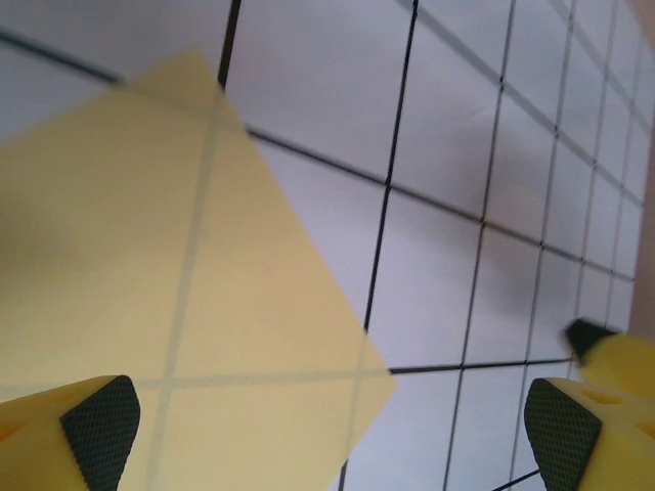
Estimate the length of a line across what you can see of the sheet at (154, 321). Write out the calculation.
True span ≈ 11.0 cm
Opposite edges: (42, 388), (305, 234)
Apparent span = √((305 − 42)² + (388 − 234)²) = 305 px
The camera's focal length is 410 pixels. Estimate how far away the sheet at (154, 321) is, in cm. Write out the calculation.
Distance = focal length × true span ÷ apparent span = 410 × 11.0 ÷ 305 = 14.8 cm
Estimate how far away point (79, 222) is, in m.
0.127
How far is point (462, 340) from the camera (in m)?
0.272
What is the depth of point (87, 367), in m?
0.131
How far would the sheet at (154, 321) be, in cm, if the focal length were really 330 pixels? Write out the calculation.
Distance = focal length × true span ÷ apparent span = 330 × 11.0 ÷ 305 = 11.9 cm
